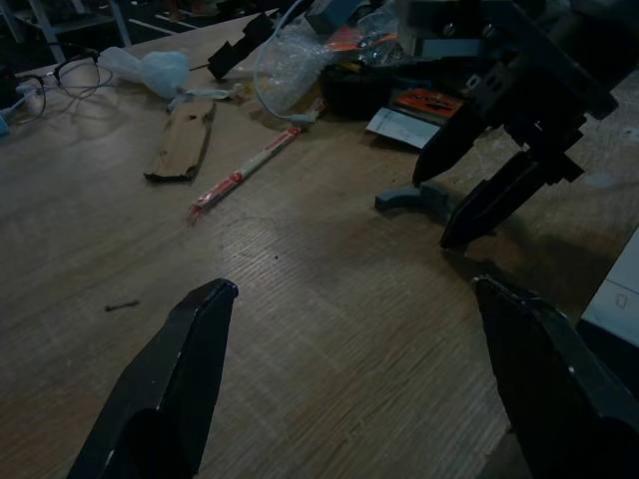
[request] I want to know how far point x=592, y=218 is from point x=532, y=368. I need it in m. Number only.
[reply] 0.245
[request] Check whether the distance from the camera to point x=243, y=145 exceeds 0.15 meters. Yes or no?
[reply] Yes
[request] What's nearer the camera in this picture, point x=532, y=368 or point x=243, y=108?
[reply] point x=532, y=368
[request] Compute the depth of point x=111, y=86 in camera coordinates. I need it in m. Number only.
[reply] 0.474
